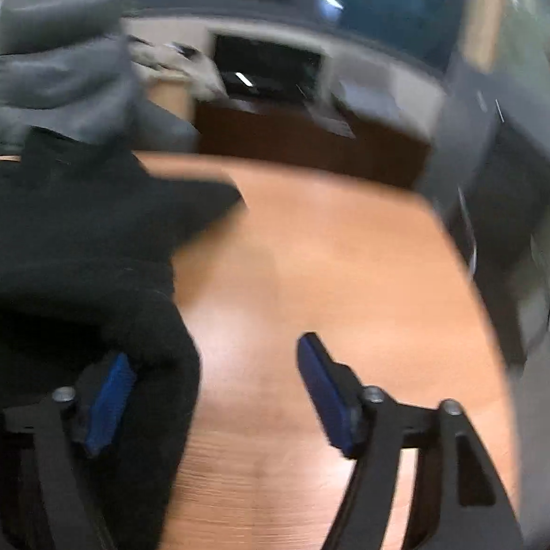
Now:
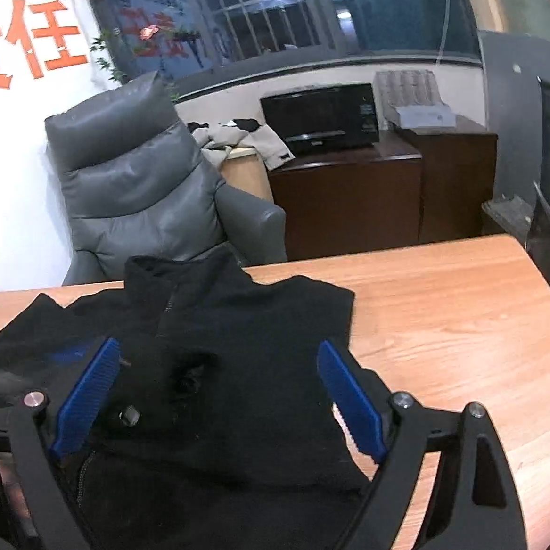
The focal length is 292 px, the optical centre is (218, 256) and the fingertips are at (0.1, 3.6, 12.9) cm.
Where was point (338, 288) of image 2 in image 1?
[227, 182]
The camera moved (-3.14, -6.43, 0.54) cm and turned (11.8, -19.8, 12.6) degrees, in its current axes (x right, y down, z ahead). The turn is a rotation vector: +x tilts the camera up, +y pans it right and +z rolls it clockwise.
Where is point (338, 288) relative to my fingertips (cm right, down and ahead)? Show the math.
Same point in image 1: (227, 182)
Lens distortion: small
Without the rotation = (227, 182) rotated by (-11.8, 19.8, -12.6) degrees = (320, 229)
Shift in y = 229 − 288 = -59 px
Pixels from centre = 229 − 256 = -27 px
Depth = (focal length × move down − pixels from centre × move ahead) ÷ shift = (292 × (-6.43) − (-27) × 0.54) ÷ (-59) = (-1877.56 − (-14.58)) ÷ (-59) = -1862.98 ÷ (-59) = 31.6 cm
Right of the camera ≈ 13.9 cm
Down from the camera ≈ 3.6 cm
From the fingertips = (right, down, depth) − fingertips = (13.9, 3.6, 31.6) − (0.1, 3.6, 12.9) = (13.8, 0.0, 18.7) cm
Between the fingers? no
